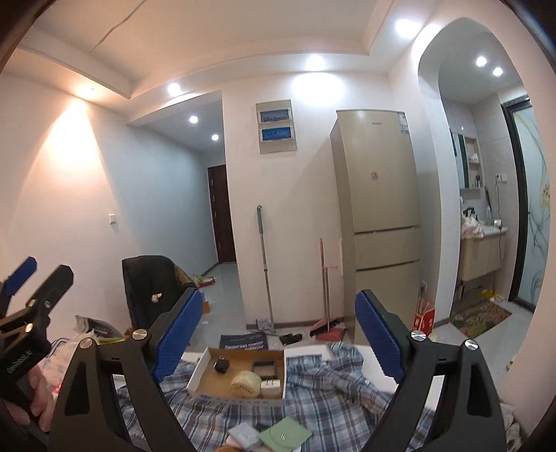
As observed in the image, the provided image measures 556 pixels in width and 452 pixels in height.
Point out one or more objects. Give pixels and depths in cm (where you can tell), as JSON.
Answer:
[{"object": "label", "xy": [246, 382], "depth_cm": 38.9}, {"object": "blue-and-white plaid cloth", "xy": [334, 393], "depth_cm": 39.2}, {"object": "dark square frame-like box", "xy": [263, 368], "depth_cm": 51.1}, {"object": "white block", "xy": [270, 387], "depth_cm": 39.6}, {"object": "small black cube-shaped plug", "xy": [221, 366], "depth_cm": 48.9}, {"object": "flat pale green card", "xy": [285, 435]}]

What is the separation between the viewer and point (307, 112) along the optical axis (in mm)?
1689

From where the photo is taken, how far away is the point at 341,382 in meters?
0.385

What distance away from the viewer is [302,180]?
177.1cm

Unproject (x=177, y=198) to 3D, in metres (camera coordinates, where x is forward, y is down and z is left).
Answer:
(3.172, -0.551, 1.616)

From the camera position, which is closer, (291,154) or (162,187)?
(291,154)

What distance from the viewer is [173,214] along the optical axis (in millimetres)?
3021

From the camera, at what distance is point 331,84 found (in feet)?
5.348

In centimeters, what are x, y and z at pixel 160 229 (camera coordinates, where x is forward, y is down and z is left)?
(263.9, -3.8, 161.0)

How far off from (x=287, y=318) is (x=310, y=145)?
1.584 m

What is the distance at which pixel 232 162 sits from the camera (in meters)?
1.805

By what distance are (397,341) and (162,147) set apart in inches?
135.81

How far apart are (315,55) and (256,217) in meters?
1.578

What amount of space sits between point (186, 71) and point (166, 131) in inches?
57.57

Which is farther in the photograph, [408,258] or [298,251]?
[298,251]

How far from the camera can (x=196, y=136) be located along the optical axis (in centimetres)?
314.4

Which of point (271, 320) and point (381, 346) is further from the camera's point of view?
point (271, 320)

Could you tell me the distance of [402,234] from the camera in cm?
126.6
